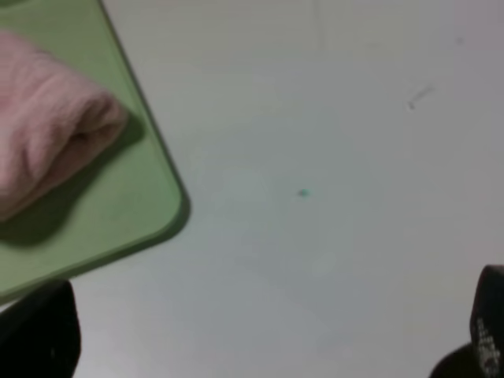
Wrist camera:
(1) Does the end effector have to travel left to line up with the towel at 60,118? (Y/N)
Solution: Y.
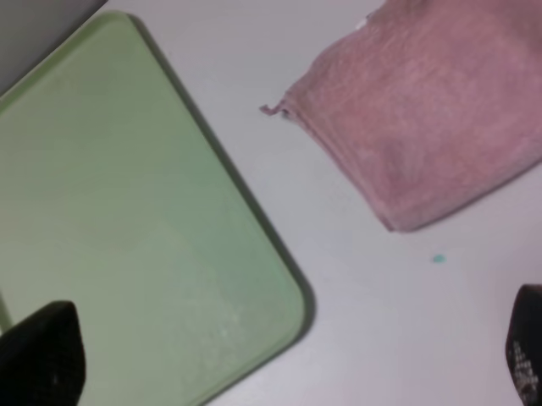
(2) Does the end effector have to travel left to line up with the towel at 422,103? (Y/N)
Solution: N.
